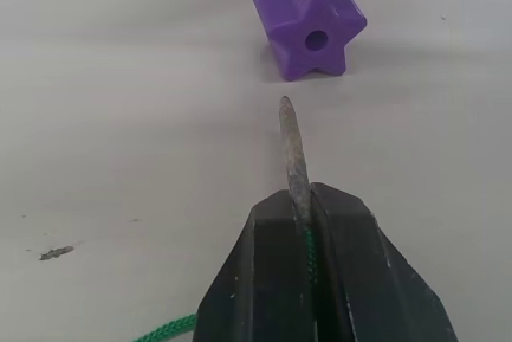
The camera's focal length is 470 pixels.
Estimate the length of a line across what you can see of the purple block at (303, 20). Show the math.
Real span ~ 3.2 cm
Endpoints: (266, 35), (354, 1)
Span in pixels = sqrt((354 - 266)**2 + (35 - 1)**2) = 94 px
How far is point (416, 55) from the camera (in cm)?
17.4
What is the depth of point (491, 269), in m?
0.104
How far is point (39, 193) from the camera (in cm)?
12.5
